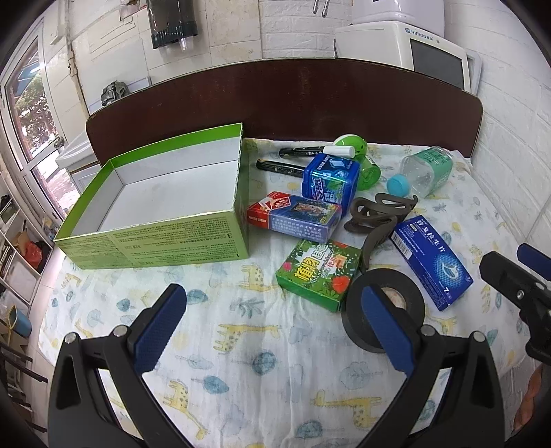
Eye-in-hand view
(1) Now determine: the blue tin at (329, 179) or the white tube at (339, 150), which is farther from the camera?
Solution: The white tube
(2) Compute the norm of the vector from the green bottle at (429, 169) to the green carton at (320, 274).
Solution: Roughly 0.208 m
(3) quick q: the blue medicine box at (430, 262) under 0.4 m from the cam?
Solution: Yes
(4) Estimate how far from the lens point (147, 183) is.
Solution: Roughly 0.336 m
(5) the dark strap at (379, 217) further than 0.09 m from cam
Solution: Yes
(6) Say the depth of the green carton at (320, 274).
Solution: Roughly 0.171 m
(7) What's the difference between how far the dark wooden headboard at (282, 100) is and how far the card pack at (293, 215) is from the camera?
Solution: Roughly 0.081 m
(8) What's the difference between how far point (212, 171) is and how far the green bottle at (429, 169) is from the camera?
Solution: Roughly 0.110 m
